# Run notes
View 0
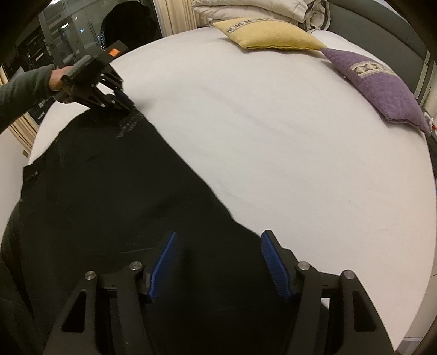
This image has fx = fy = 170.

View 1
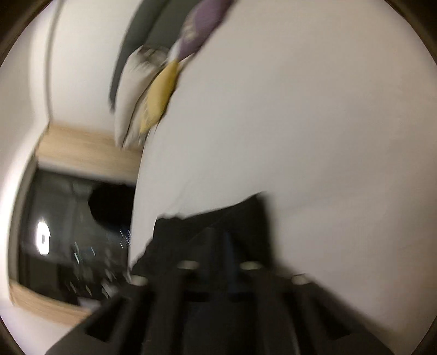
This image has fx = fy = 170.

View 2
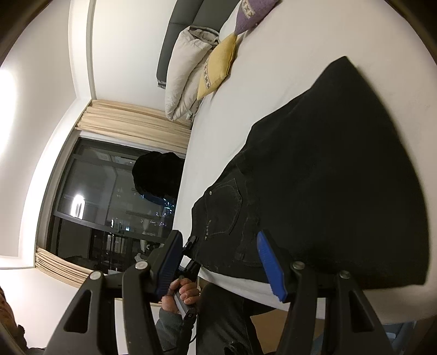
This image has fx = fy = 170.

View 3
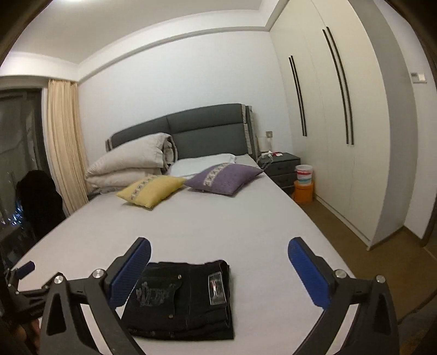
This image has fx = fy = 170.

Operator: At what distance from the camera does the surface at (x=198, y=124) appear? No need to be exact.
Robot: 1912 millimeters.
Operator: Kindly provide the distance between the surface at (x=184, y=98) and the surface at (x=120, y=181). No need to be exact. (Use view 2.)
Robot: 1588 millimeters.
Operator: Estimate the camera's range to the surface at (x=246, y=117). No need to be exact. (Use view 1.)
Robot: 168 millimeters.
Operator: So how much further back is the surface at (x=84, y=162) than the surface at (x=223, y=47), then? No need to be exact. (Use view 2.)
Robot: 1316 millimeters.
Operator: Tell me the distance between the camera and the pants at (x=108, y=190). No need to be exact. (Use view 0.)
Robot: 173 millimeters.
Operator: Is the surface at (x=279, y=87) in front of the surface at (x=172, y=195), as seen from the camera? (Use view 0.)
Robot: No.
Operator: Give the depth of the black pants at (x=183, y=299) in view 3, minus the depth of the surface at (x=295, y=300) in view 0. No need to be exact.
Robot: 283 millimeters.
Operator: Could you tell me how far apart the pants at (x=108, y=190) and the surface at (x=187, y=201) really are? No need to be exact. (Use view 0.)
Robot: 103 millimeters.
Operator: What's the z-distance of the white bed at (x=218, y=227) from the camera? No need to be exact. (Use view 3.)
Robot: 704 millimeters.
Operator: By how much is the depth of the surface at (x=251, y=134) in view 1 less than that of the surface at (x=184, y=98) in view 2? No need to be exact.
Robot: 1264 millimeters.
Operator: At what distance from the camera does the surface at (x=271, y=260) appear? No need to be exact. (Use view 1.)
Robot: 107 millimeters.
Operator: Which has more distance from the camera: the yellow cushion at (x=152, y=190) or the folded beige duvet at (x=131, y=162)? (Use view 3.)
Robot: The folded beige duvet.
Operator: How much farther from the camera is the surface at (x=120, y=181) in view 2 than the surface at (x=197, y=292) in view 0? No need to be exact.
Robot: 2104 millimeters.
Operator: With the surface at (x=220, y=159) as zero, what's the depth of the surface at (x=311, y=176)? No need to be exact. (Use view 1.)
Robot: -103 millimeters.
